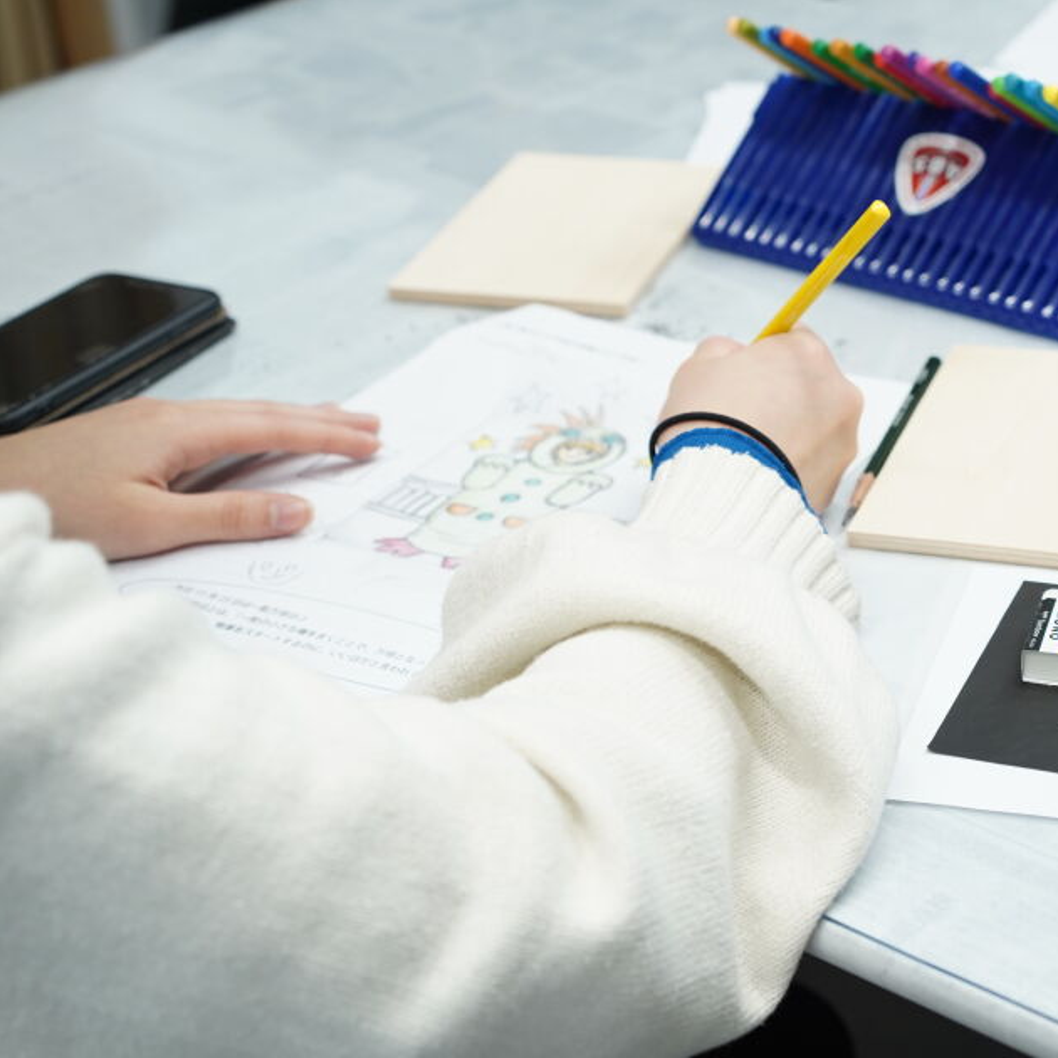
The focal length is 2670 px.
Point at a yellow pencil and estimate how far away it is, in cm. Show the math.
Location: (827, 271)
Edges: (758, 341), (884, 204)
Size in pixels = √((884 − 758)² + (341 − 204)²) = 186 px
True size ≈ 6.4 cm
Distance = focal length × true size ÷ size in pixels = 2670 × 6.4 ÷ 186 = 91.9 cm
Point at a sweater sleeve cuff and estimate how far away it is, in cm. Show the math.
Location: (744, 518)
Edges: (657, 469), (860, 605)
Size in pixels = √((860 − 657)² + (605 − 469)²) = 244 px
True size ≈ 7.7 cm
Distance = focal length × true size ÷ size in pixels = 2670 × 7.7 ÷ 244 = 84.3 cm
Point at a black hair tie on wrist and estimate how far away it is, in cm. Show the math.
Location: (728, 425)
Edges: (657, 425), (800, 476)
Size in pixels = √((800 − 657)² + (476 − 425)²) = 152 px
True size ≈ 5.0 cm
Distance = focal length × true size ÷ size in pixels = 2670 × 5.0 ÷ 152 = 87.8 cm
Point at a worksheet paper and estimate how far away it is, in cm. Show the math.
Location: (445, 489)
Edges: (210, 615), (892, 382)
Size in pixels = √((892 − 210)² + (615 − 382)²) = 721 px
True size ≈ 25.4 cm
Distance = focal length × true size ÷ size in pixels = 2670 × 25.4 ÷ 721 = 94.1 cm
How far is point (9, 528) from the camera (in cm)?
64.8
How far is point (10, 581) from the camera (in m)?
0.644
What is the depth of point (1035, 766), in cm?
79.4
